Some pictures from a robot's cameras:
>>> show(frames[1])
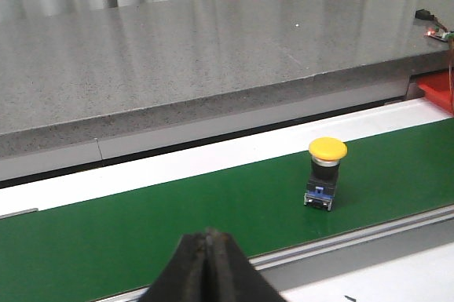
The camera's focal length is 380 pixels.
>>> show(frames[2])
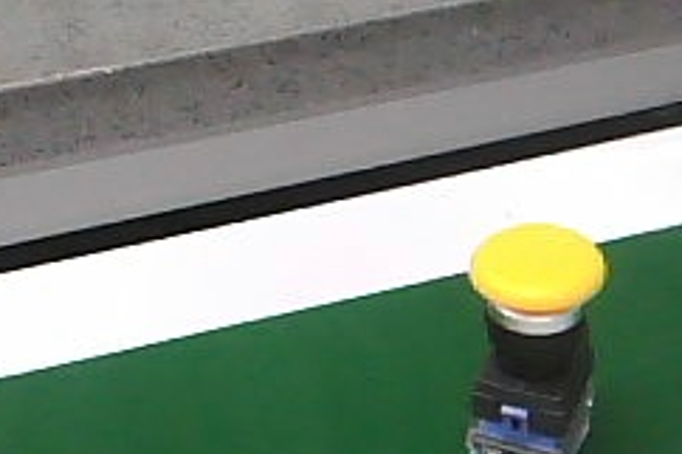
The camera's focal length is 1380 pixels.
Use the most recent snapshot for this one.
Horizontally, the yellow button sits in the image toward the right.
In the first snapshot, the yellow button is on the right.
